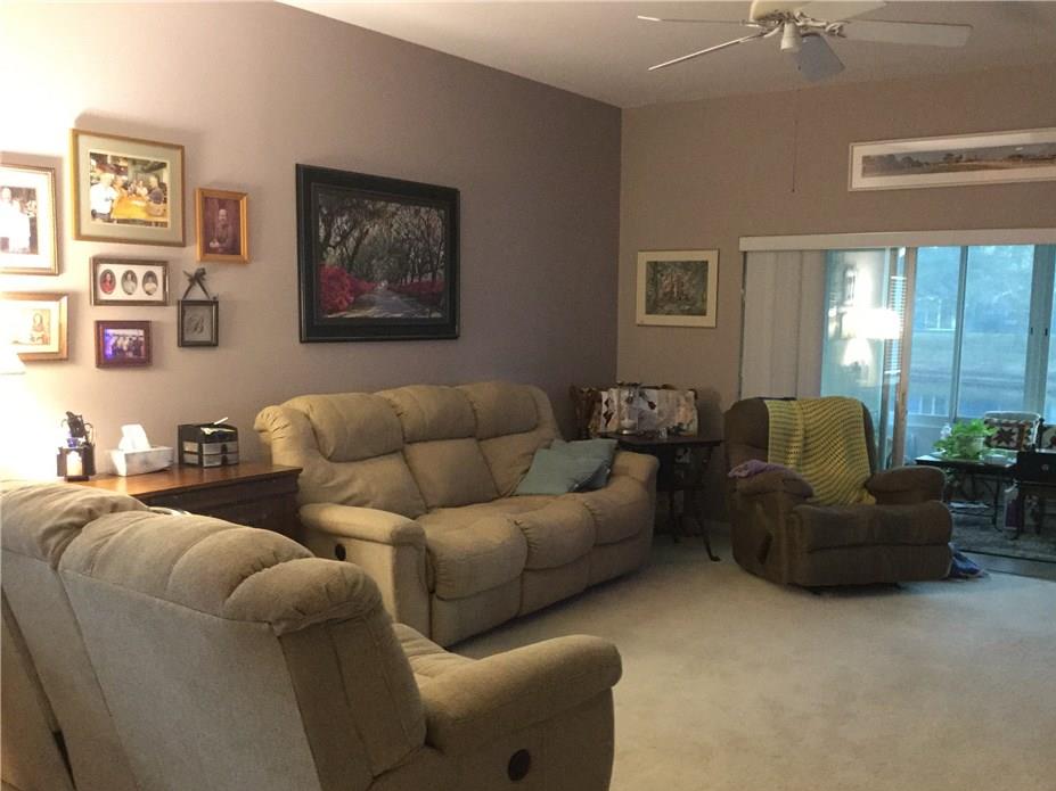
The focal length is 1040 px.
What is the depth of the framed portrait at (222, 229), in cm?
473.7
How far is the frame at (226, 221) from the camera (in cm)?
473.7
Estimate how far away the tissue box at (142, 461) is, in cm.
447.9
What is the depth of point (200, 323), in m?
4.71
